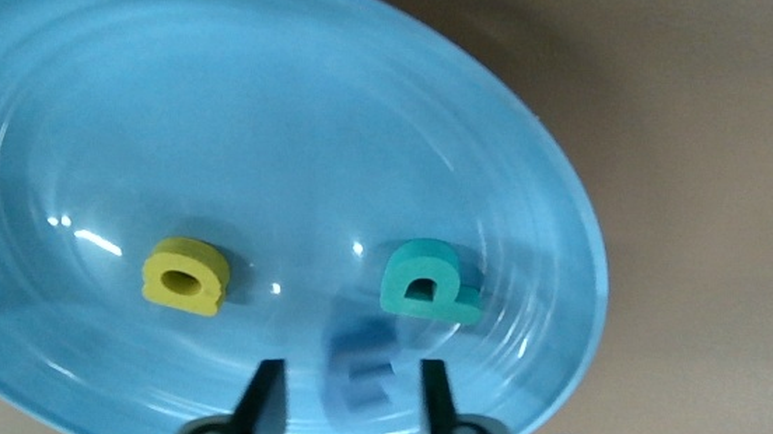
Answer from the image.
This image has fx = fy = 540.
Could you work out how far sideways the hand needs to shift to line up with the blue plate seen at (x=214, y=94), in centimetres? From here, 3.1 centimetres to the left.
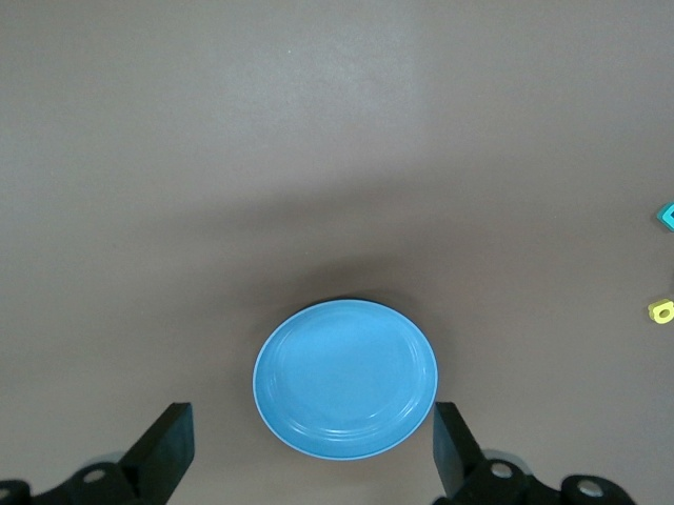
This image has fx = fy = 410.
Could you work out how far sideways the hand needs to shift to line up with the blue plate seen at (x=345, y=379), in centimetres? From here, 1.6 centimetres to the right.
